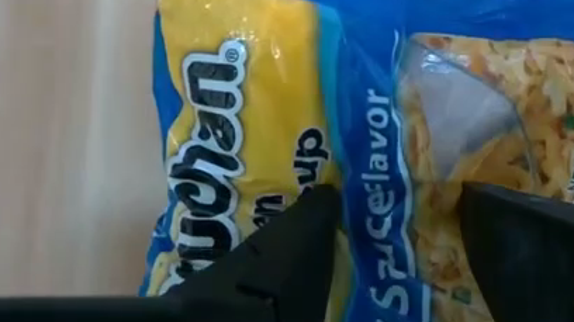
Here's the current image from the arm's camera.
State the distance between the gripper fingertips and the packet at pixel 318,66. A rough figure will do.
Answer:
Distance is 0.04 m.
